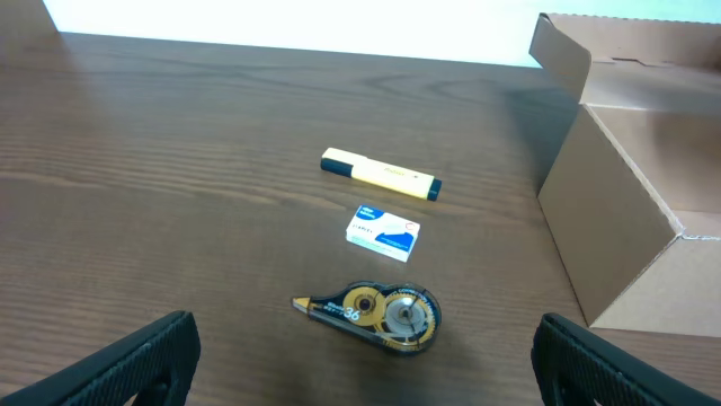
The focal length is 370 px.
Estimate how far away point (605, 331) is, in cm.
25.1
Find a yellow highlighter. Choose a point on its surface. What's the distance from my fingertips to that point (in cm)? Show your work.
Where the fingertips would meet: at (359, 333), depth ≈ 9.5 cm
Yellow highlighter: at (341, 162), depth ≈ 35.0 cm
Ahead = object depth - fingertip depth = 35.0 - 9.5 = 25.5 cm
Right of the fingertips ≈ -2.0 cm
Down from the fingertips ≈ -7.3 cm
Distance = sqrt(ahead^2 + right^2 + down^2) = sqrt(25.5^2 + (-2.0)^2 + (-7.3)^2) = 26.6 cm
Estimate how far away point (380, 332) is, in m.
0.23
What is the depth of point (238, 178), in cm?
35.0
